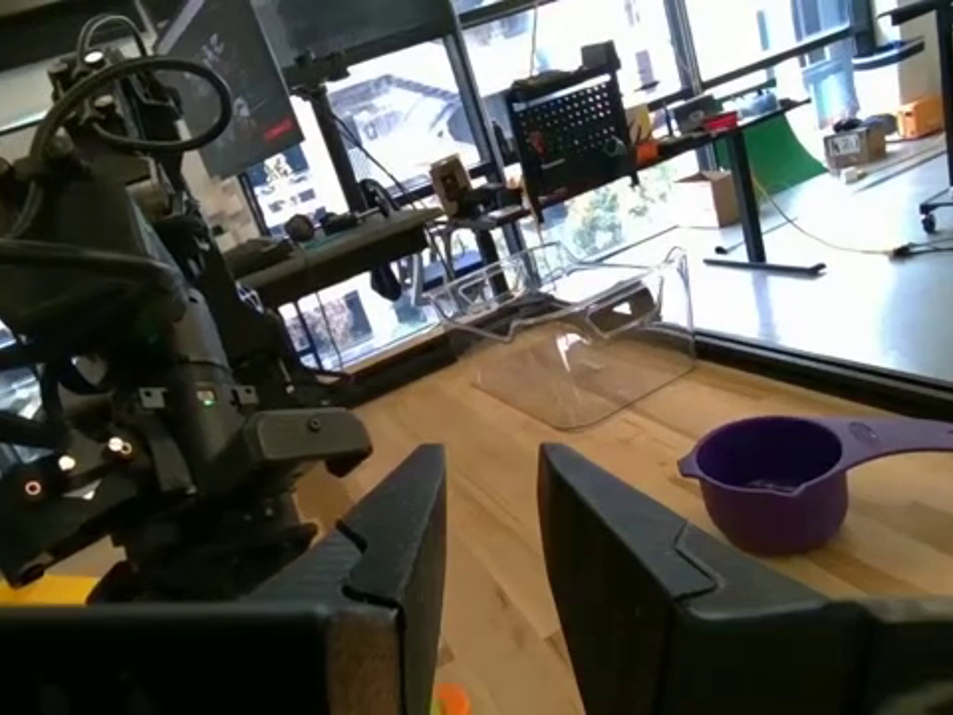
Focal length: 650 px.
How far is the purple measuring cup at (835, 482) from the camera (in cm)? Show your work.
Physical size: about 6.1 cm
Edge pixels: (835, 420), (835, 535)
Size in the image = 535 - 420 = 115 px
Depth = focal length * physical size / size in the image = 650 * 6.1 / 115 = 34.5 cm
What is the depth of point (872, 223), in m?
3.207
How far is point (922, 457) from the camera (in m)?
0.368
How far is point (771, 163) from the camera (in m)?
3.780
